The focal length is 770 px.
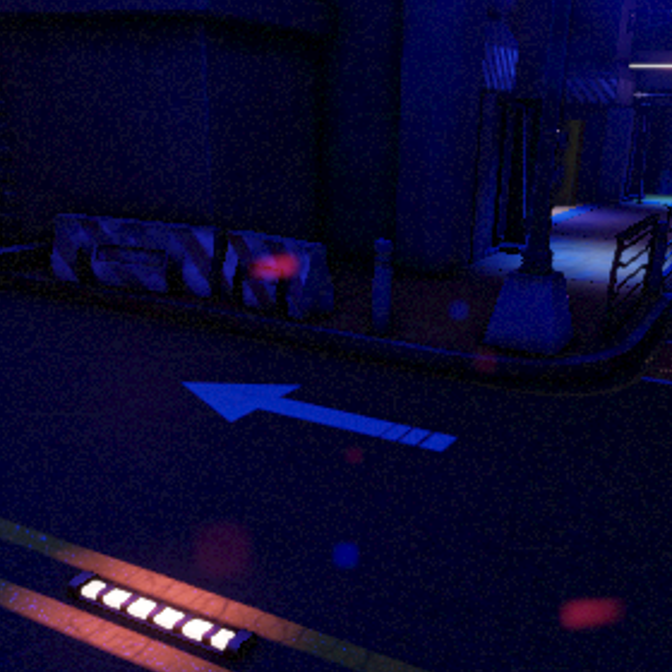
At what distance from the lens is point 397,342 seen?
8814 mm

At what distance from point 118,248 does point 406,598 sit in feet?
26.2

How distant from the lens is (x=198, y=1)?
10.2m

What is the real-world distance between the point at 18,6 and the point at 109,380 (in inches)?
260

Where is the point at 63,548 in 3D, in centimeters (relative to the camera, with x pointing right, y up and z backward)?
(-170, -137, -494)

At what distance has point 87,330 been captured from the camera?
9773 mm

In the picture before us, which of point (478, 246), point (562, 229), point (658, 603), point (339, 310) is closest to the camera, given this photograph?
point (658, 603)

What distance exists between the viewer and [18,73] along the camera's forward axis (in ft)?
41.0

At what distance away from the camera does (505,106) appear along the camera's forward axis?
1414 centimetres

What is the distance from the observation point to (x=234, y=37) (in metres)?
11.1

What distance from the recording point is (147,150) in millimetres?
11540

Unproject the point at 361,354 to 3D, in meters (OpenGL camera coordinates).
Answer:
(0.33, -0.25, -8.98)

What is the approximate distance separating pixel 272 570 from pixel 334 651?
0.87m

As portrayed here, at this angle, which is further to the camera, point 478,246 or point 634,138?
point 634,138

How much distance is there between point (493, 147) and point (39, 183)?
7.61m

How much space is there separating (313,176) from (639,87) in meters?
18.6

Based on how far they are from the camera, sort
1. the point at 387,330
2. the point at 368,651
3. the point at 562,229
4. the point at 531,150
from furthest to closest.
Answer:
the point at 562,229 → the point at 531,150 → the point at 387,330 → the point at 368,651

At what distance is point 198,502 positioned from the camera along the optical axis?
5519 millimetres

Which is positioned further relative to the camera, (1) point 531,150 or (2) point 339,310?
(1) point 531,150

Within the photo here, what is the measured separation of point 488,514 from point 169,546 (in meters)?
2.19

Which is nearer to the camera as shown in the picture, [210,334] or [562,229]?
[210,334]

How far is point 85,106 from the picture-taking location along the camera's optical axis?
471 inches

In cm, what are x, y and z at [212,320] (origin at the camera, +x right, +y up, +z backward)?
(-151, 15, -1003)
